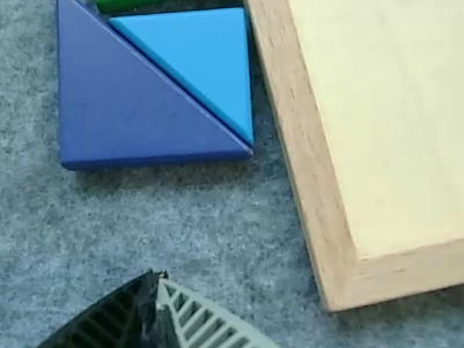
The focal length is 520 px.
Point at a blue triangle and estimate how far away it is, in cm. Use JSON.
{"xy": [199, 46], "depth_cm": 12.6}
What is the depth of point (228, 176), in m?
0.13
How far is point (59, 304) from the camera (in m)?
0.14
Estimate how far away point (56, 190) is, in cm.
13.7
